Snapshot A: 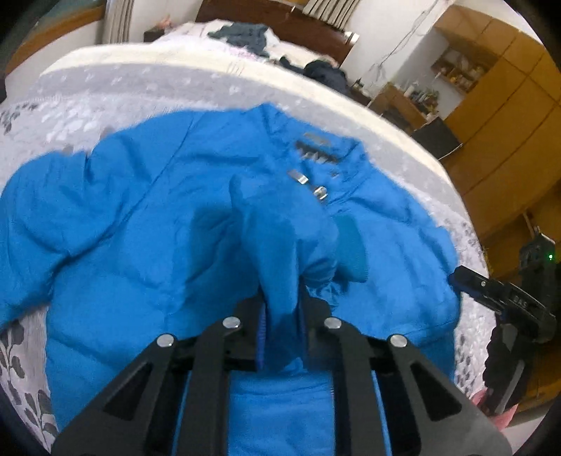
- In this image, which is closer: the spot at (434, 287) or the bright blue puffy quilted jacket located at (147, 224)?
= bright blue puffy quilted jacket located at (147, 224)
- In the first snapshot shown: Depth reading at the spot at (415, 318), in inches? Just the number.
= 7.8
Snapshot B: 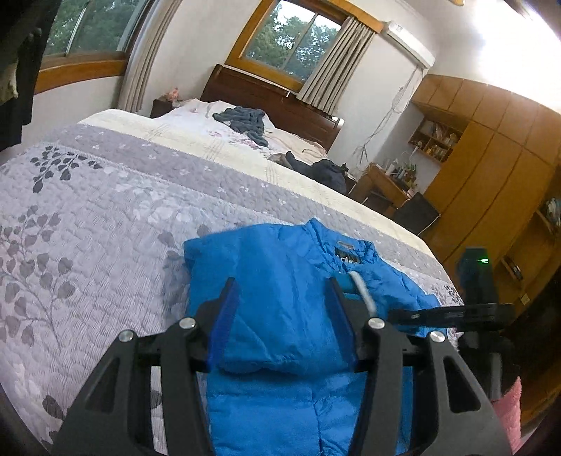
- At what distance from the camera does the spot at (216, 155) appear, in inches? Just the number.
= 20.5
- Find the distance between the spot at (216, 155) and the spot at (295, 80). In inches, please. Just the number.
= 92.9
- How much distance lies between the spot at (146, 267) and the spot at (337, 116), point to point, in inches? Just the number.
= 112.1
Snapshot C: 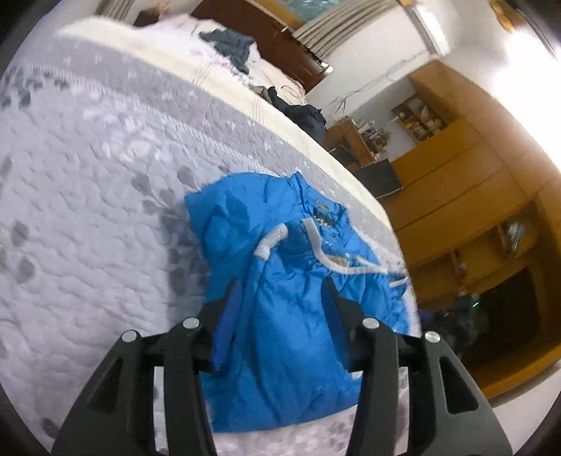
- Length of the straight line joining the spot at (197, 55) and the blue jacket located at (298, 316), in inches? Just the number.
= 66.4
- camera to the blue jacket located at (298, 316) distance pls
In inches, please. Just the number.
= 6.8
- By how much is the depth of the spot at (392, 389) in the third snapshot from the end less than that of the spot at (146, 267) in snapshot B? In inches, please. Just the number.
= 6.3
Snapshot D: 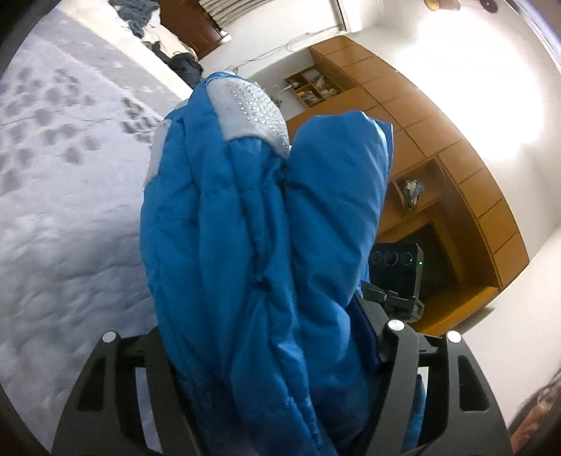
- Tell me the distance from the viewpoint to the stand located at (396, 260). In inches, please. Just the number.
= 9.9
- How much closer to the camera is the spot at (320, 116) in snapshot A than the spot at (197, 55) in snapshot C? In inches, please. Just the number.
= 26.3
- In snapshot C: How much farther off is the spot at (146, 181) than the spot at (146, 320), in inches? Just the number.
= 2.1
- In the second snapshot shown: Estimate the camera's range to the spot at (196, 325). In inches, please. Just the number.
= 3.0
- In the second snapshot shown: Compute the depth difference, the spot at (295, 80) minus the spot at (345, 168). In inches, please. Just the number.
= -20.7
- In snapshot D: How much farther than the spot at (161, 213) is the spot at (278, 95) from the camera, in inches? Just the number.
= 107.0
